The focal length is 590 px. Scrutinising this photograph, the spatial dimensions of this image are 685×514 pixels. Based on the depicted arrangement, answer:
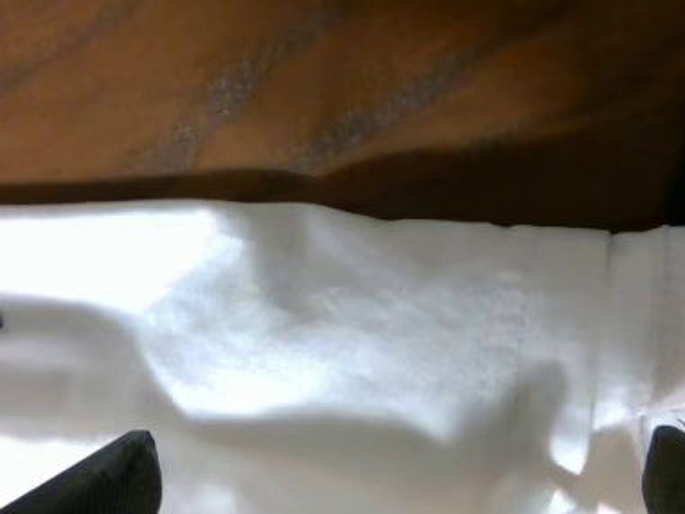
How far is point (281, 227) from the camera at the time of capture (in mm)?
141

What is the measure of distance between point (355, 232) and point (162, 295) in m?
0.052

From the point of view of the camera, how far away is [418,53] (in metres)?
0.127

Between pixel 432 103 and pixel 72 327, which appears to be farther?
pixel 72 327

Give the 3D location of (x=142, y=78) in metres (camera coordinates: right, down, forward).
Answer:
(-0.046, -0.042, 0.142)

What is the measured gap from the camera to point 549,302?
12.5 centimetres

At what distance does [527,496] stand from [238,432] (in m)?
0.074

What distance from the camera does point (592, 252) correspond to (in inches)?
4.88

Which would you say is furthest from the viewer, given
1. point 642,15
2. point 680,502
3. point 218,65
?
point 218,65

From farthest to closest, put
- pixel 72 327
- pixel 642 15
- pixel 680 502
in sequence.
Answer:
pixel 72 327
pixel 642 15
pixel 680 502

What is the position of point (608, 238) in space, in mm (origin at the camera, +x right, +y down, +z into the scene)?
(60, -4, 126)

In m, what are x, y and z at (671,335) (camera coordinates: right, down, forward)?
(0.069, 0.016, 0.116)

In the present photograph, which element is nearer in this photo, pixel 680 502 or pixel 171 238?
pixel 680 502

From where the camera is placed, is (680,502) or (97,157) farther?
(97,157)

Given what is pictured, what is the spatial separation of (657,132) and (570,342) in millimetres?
50

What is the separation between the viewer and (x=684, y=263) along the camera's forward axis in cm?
11.6

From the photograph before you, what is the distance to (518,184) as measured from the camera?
0.131 meters

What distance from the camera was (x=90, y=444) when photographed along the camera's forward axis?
167 millimetres

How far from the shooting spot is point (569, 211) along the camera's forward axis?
130 millimetres

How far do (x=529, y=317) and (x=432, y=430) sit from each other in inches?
1.47

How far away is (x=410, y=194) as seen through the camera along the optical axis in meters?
0.138

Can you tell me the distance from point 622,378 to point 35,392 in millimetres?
152

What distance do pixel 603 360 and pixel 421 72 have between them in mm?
75
